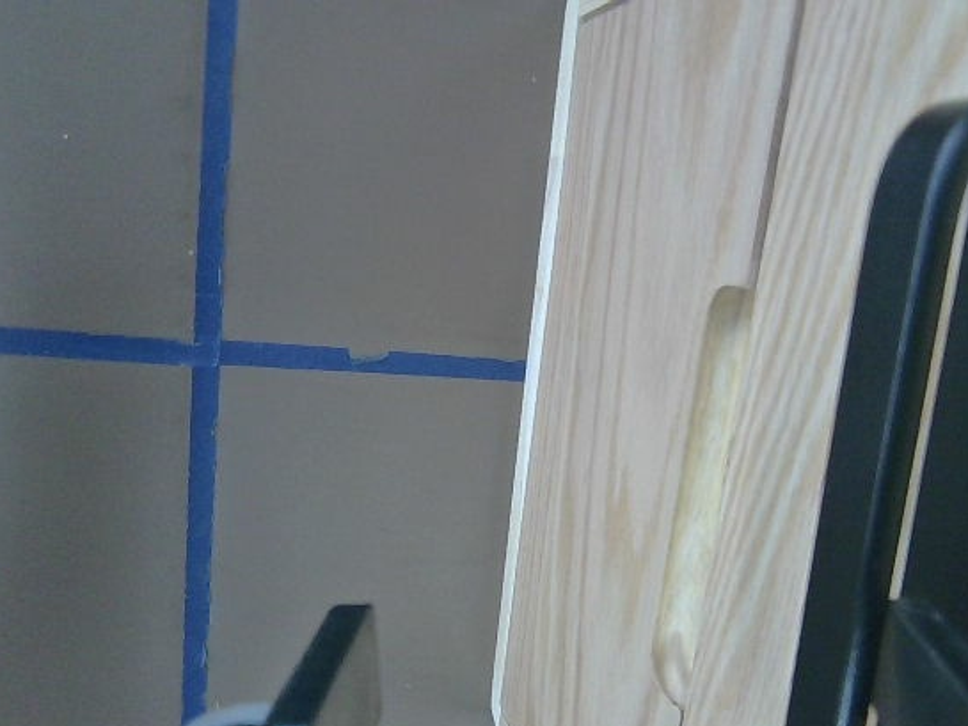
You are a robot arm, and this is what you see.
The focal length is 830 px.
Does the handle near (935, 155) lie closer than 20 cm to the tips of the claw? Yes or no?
yes
